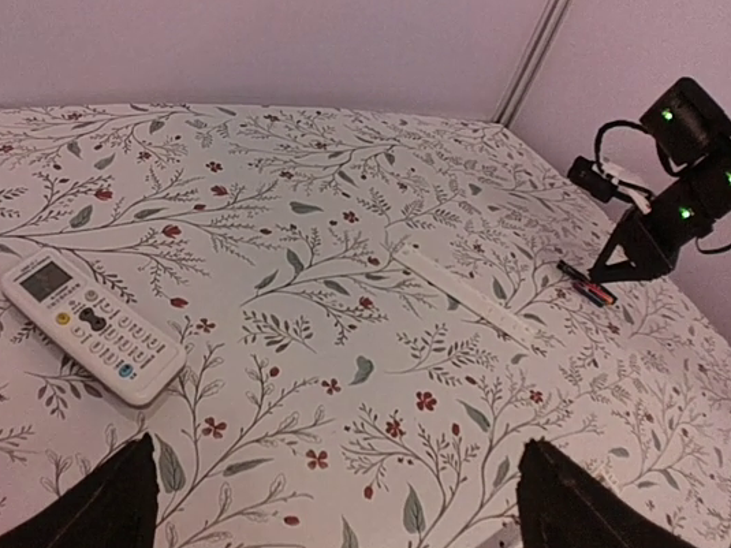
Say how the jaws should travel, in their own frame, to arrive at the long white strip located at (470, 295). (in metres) Right 0.121m, down 0.140m, forward 0.285m.
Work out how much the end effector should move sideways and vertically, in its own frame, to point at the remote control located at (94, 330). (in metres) Left 0.141m, down 0.067m.
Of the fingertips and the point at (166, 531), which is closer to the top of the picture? The fingertips.
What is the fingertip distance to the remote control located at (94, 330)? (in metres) Roughly 0.204m.
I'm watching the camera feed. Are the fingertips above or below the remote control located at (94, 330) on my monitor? Below.
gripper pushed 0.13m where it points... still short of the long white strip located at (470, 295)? Yes.
